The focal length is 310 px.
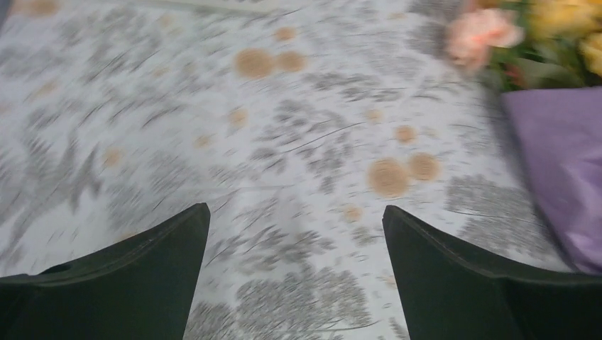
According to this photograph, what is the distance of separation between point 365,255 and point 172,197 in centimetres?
17.6

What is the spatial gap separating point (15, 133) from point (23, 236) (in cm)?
9.6

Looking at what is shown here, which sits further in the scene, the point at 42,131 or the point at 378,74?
the point at 378,74

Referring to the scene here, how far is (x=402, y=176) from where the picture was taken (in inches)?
11.84

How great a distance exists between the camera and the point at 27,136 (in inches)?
10.57

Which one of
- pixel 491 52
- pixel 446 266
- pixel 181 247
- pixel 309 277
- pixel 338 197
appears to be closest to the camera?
pixel 446 266

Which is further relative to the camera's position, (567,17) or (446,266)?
(567,17)

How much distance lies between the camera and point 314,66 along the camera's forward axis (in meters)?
0.338

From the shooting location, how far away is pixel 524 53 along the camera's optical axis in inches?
12.25

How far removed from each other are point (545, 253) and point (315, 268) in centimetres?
22.5

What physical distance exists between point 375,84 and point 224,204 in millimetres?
209

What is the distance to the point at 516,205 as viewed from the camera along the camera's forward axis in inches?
12.01

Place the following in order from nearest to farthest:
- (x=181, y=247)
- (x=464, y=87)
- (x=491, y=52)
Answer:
(x=181, y=247)
(x=491, y=52)
(x=464, y=87)

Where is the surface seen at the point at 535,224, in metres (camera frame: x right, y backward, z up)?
(0.232, -0.300, -0.051)

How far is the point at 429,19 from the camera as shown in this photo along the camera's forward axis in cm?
39.0

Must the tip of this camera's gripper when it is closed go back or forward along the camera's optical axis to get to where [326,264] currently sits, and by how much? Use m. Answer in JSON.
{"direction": "forward", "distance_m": 0.111}

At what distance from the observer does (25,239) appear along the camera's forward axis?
238 mm

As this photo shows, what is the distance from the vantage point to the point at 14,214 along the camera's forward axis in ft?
0.799

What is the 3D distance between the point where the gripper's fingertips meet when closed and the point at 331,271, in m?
0.130

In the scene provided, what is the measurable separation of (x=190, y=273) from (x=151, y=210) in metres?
0.158

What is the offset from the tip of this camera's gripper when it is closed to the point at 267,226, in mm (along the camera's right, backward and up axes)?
(-28, -117, -28)

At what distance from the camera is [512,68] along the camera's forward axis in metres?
0.314

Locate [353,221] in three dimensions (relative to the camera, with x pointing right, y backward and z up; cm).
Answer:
(4.7, -27.7, -4.4)

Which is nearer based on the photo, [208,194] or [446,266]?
[446,266]

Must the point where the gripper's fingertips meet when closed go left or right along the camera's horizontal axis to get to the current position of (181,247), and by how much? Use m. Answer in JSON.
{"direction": "left", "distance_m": 0.044}

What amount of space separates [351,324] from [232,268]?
0.350 feet

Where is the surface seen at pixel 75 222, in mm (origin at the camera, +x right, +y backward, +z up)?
(-186, -247, -41)
